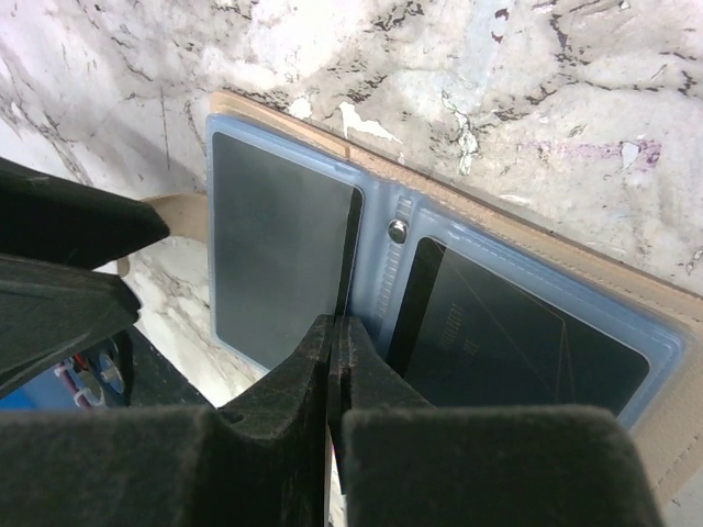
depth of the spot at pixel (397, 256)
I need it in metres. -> about 0.125m
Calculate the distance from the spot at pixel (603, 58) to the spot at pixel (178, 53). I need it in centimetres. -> about 13.8cm
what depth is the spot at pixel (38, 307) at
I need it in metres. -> about 0.118m
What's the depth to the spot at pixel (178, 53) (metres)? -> about 0.166m
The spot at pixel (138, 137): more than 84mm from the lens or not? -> yes
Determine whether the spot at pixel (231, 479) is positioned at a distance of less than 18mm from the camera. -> no
